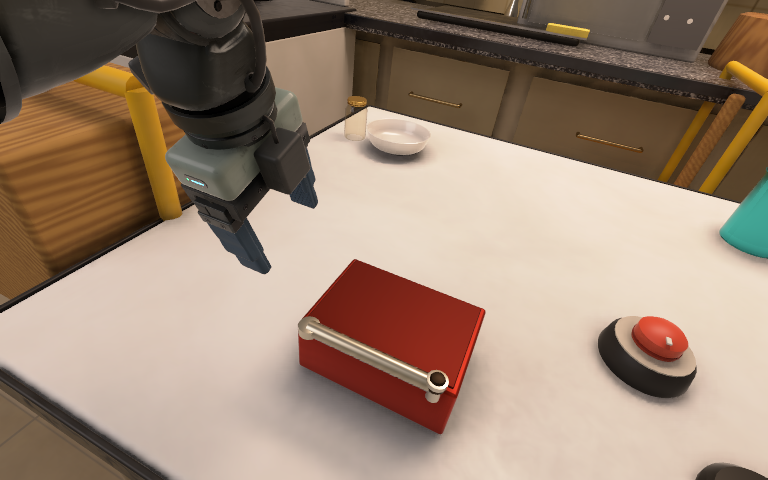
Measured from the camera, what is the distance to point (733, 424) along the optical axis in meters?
0.455

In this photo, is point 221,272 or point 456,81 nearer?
point 221,272

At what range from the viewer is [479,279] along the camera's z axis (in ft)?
2.014

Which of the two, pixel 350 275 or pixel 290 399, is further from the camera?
pixel 350 275

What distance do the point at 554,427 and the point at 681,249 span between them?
54.0 centimetres

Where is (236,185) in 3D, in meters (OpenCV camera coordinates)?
(-0.099, -0.037, 0.259)

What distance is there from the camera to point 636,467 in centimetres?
40.2

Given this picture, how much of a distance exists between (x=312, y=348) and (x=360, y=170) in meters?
0.525

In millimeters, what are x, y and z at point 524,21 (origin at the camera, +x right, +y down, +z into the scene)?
(620, -964, 1699)

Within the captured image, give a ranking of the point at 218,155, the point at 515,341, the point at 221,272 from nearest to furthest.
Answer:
1. the point at 218,155
2. the point at 515,341
3. the point at 221,272

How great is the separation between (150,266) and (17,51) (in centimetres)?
49.3

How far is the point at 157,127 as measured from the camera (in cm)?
56.6

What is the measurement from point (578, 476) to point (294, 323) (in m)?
0.358

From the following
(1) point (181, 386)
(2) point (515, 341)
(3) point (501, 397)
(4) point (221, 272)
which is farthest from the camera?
(4) point (221, 272)

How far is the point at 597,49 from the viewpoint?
1.579 m

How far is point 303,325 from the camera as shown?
384 millimetres

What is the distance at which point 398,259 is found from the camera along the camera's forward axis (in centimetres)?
63.2

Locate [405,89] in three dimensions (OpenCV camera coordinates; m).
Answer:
(0.107, -0.747, 1.912)

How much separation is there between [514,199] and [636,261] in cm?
25.7

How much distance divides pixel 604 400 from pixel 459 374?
0.704 feet

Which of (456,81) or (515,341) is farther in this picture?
(456,81)

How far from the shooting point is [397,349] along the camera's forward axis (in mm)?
394

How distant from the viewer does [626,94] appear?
1573 mm
